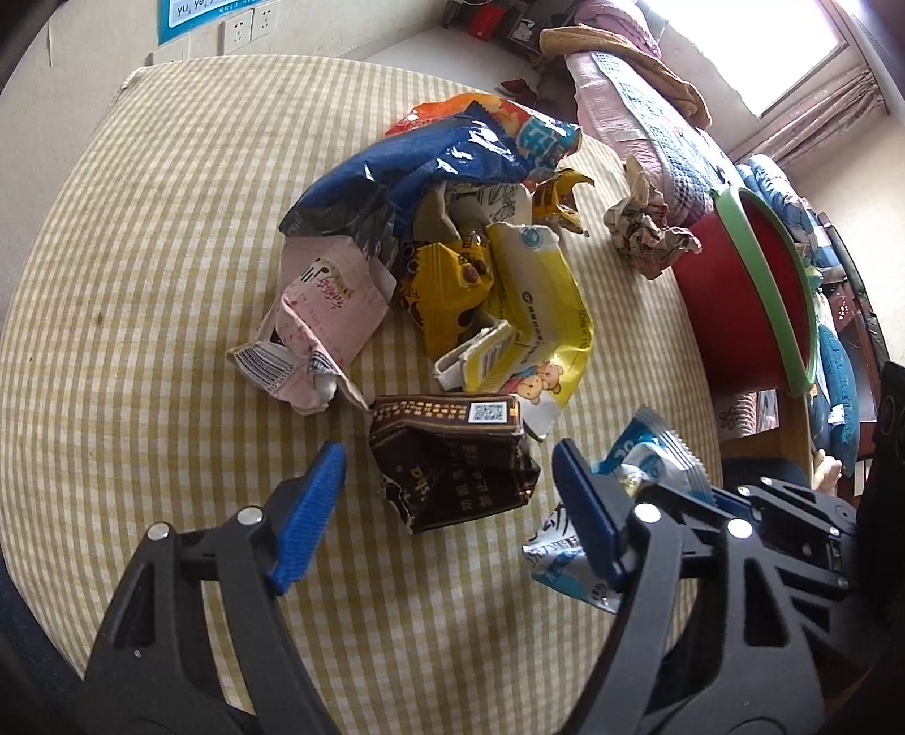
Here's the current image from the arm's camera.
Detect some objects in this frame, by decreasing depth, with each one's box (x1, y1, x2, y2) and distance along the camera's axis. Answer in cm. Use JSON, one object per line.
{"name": "bed", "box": [566, 51, 744, 227], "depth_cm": 48.4}
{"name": "yellow snack wrapper", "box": [532, 168, 595, 234], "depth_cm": 20.7}
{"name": "orange snack bag", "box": [385, 93, 581, 174], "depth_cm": 18.3}
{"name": "yellow snack wrapper", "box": [438, 223, 593, 439], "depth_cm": 15.2}
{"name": "yellow snack wrapper", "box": [402, 230, 494, 360], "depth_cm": 14.0}
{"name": "blue white snack wrapper", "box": [523, 407, 714, 613], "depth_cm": 13.4}
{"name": "dark blue plastic bag", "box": [280, 103, 531, 241], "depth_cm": 13.3}
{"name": "crumpled pink carton", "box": [228, 236, 395, 415], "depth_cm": 12.2}
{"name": "crumpled brown box", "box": [369, 395, 540, 534], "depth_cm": 11.3}

